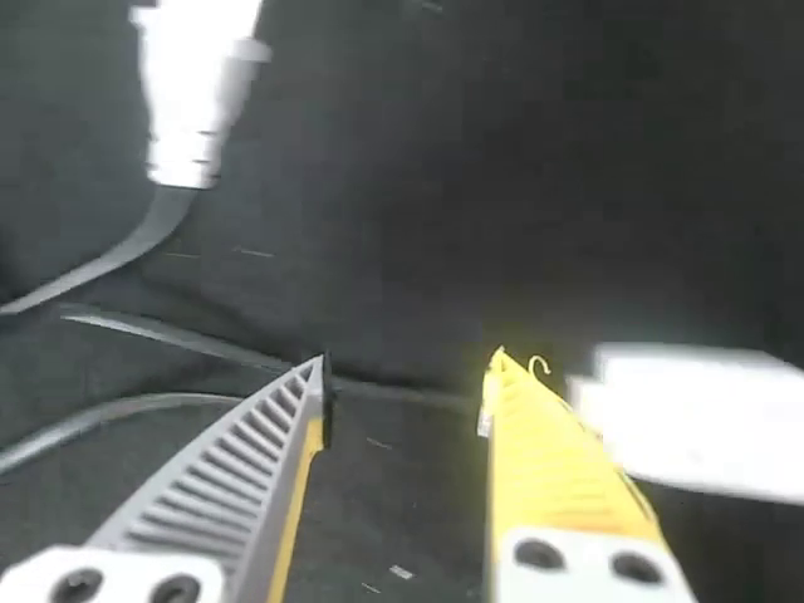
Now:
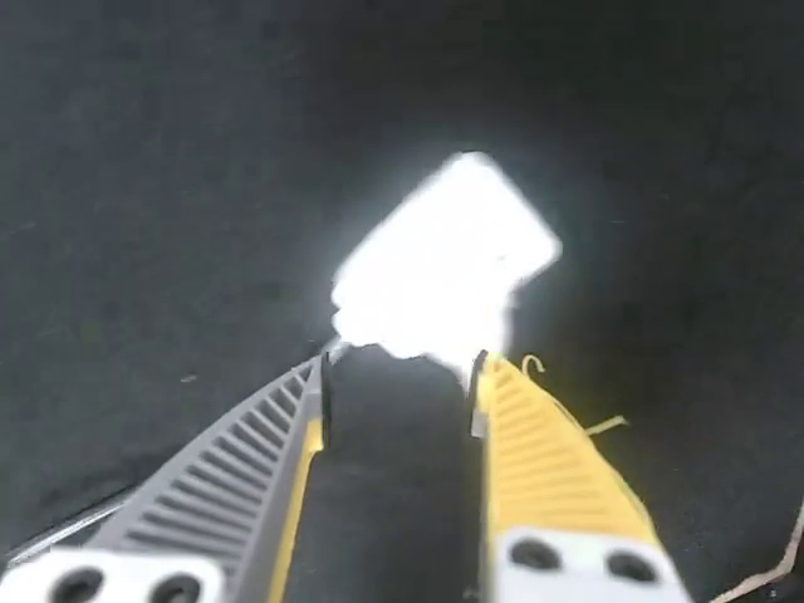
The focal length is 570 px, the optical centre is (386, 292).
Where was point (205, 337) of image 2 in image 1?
[404, 404]
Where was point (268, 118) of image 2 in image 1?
[559, 216]
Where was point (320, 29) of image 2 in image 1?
[640, 155]
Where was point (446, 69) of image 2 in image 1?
[739, 227]
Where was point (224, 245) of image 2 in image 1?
[464, 319]
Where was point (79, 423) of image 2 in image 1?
hidden
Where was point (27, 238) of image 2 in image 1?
[276, 250]
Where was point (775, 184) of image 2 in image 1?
out of view
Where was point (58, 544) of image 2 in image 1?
hidden
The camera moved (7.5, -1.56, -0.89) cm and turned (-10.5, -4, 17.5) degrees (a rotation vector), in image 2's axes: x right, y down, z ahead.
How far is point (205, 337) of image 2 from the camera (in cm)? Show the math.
Same point in image 1: (404, 404)
Lens distortion: small
With the camera's turn undone = (404, 404) rotated by (10.5, 4, -17.5) degrees = (460, 284)
Disparity in x = 460 − 205 = 255 px
Pixels from centre = 460 − 386 = 74 px
Depth = (focal length × move right − pixels from centre × move ahead) / disparity = (570 × 7.5 − 74 × (-0.89)) / 255 = (4275 − (-65.86)) / 255 = 4340.86 / 255 = 17.0 cm
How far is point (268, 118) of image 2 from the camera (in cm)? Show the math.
Same point in image 1: (559, 216)
Lens distortion: small
With the camera's turn undone = (559, 216) rotated by (10.5, 4, -17.5) degrees = (563, 45)
Disparity in x = 563 − 268 = 295 px
Pixels from centre = 563 − 386 = 177 px
Depth = (focal length × move right − pixels from centre × move ahead) / disparity = (570 × 7.5 − 177 × (-0.89)) / 295 = (4275 − (-157.53)) / 295 = 4432.53 / 295 = 15.0 cm
